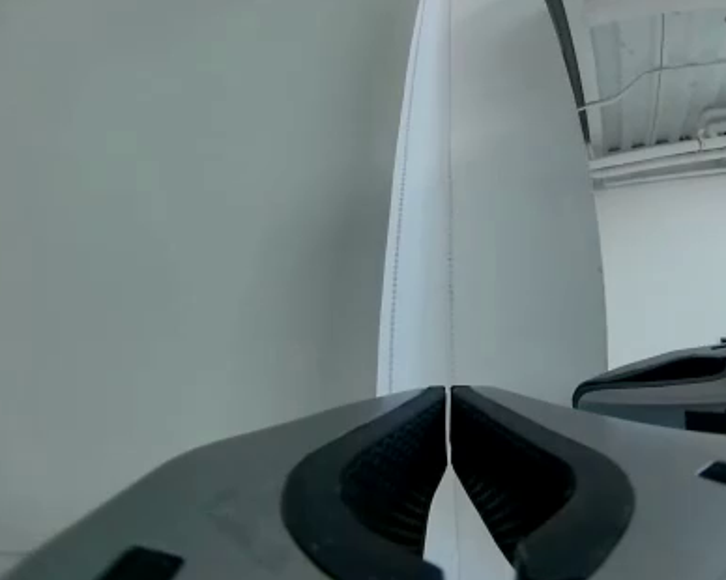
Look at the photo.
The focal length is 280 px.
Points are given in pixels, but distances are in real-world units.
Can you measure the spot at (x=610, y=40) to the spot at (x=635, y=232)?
1616mm

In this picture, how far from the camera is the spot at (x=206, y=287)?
157mm

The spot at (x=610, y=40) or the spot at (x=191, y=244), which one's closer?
the spot at (x=191, y=244)

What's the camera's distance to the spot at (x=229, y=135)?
151mm

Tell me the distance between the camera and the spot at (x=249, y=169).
162mm

